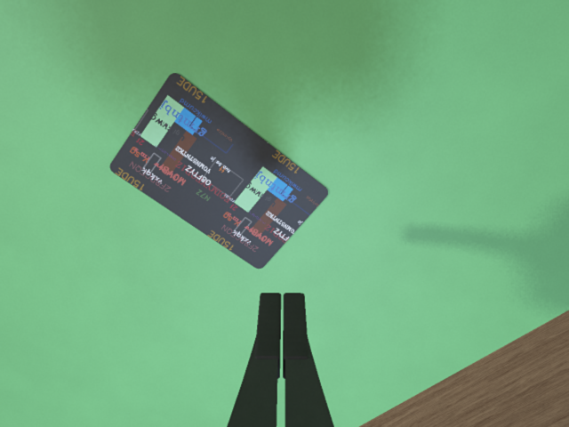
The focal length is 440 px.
How far is the spot at pixel column 224, row 33 from where the picture was taken?

174 mm.

How far is the card located at column 217, row 173 from where the picture was taken?

197 mm.

How far is the spot at pixel column 505, row 128 from where the picture was taken?

191 mm.

How far is the spot at pixel column 470, row 350 from where the picture was taken?

240 mm.

